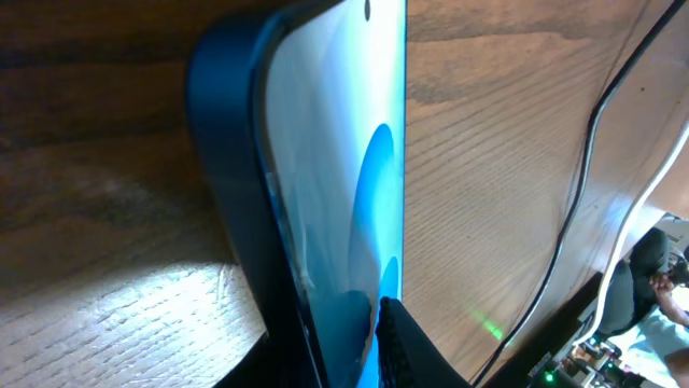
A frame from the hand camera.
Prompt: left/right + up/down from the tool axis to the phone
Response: left: 0.5 cm, up: 6.7 cm

